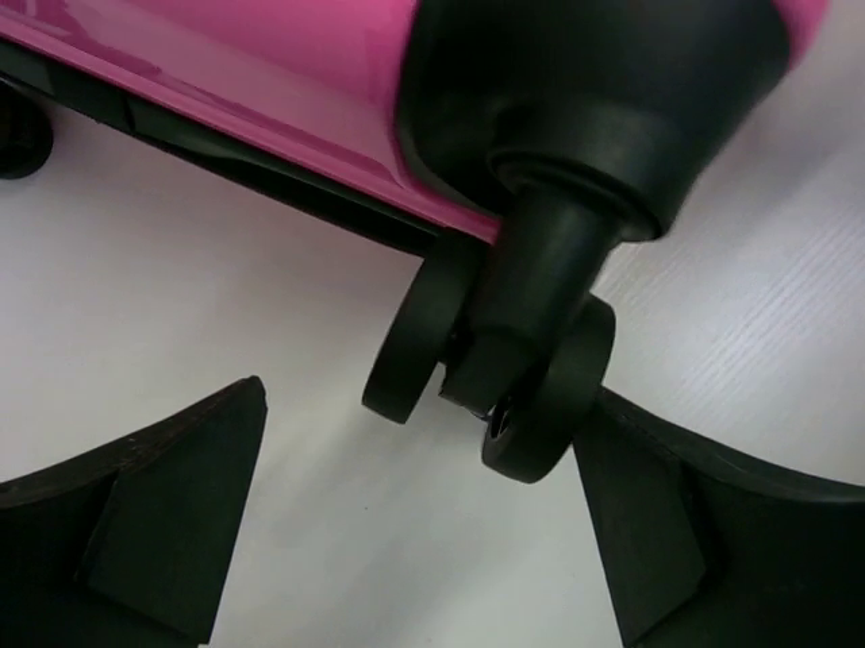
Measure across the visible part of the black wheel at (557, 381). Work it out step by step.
True size ≈ 5.1 cm
Opposite edges: (505, 474), (602, 303)
Size in the image = √((602 - 505)² + (474 - 303)²) = 197 px
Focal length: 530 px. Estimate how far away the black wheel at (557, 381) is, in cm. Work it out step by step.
Distance = focal length × true size / size in the image = 530 × 5.1 / 197 = 13.7 cm
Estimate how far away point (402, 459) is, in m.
0.315
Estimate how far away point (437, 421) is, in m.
0.315
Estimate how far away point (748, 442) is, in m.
0.309
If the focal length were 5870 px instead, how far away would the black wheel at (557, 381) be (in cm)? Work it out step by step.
Distance = focal length × true size / size in the image = 5870 × 5.1 / 197 = 152.0 cm
